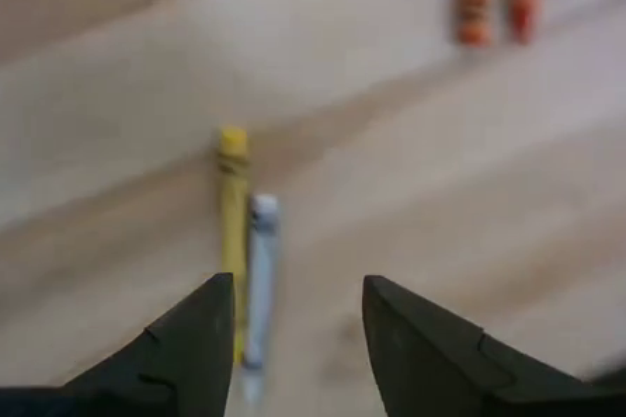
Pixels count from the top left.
[request] As the camera sees it, are both 'the gripper isn't left of the orange-red crayon @ (525, 9)' and 'the orange-red crayon @ (525, 9) isn't right of the gripper' true?
[reply] no
[request] Cropping slivers off the image's upper edge, which object is lost sooner, the grey-white crayon @ (263, 223) or the orange-red crayon @ (525, 9)?
[reply] the orange-red crayon
[request] If the gripper drifted off the grey-white crayon @ (263, 223) and ended up over the orange-red crayon @ (525, 9), which way did it drift, right or left?
[reply] right
